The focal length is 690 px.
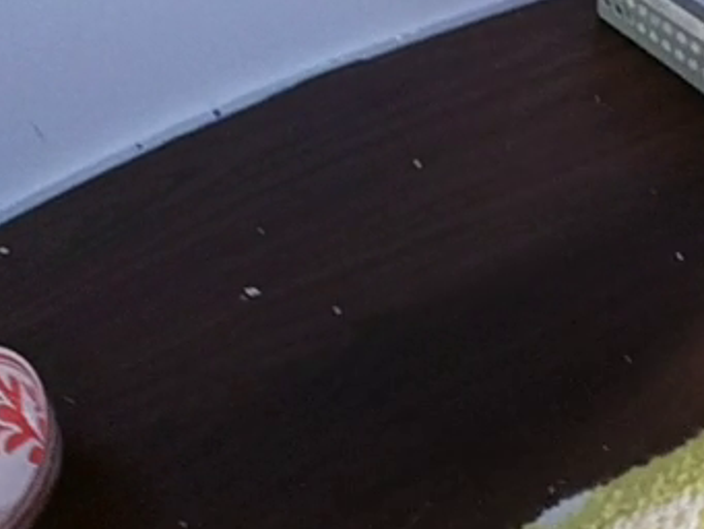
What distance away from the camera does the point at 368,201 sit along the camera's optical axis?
0.442m

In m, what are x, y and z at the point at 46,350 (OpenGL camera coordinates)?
(-0.195, -0.053, -0.413)

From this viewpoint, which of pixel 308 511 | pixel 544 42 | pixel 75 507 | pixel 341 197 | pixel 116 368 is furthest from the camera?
pixel 544 42

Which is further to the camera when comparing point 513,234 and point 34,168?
point 34,168

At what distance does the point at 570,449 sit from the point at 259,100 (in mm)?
374

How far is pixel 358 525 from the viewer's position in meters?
0.311

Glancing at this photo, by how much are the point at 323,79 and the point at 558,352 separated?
0.980 feet

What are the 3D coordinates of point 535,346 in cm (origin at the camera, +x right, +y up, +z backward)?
(9.6, -4.3, -35.4)

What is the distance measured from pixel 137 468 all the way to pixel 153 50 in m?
0.312

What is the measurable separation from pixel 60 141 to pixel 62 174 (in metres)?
0.030

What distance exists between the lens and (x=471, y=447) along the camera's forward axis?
0.325m

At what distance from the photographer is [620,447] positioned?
0.308 meters

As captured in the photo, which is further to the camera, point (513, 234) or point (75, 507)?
point (513, 234)

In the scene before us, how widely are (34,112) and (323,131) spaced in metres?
0.228

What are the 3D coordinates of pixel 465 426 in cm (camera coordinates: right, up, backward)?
(5.5, -8.0, -33.3)

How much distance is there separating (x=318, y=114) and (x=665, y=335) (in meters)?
0.295

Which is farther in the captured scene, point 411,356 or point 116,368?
point 116,368

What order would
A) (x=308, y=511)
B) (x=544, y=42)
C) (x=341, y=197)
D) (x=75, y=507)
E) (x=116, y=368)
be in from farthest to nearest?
1. (x=544, y=42)
2. (x=341, y=197)
3. (x=116, y=368)
4. (x=75, y=507)
5. (x=308, y=511)

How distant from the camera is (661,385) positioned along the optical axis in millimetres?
324

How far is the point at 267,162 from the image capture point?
1.584 feet

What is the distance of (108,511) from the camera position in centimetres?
33.8

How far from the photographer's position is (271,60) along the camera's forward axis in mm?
553

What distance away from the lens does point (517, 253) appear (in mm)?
394
